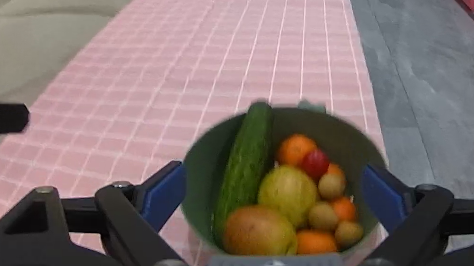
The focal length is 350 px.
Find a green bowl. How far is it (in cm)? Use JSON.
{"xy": [349, 148], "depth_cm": 37.0}
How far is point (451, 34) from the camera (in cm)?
161.1
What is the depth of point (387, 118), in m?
1.125
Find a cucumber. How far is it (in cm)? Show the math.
Location: (252, 145)
Edge pixels: (226, 168), (261, 179)
Span in pixels = √((261 - 226)² + (179 - 168)²) = 37 px
Real span ≈ 3.7 cm
Depth = focal length · real span / span in pixels = 350 · 3.7 / 37 = 35.0 cm
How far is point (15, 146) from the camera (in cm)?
44.7
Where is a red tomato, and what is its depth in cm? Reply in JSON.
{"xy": [315, 162], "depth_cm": 35.1}
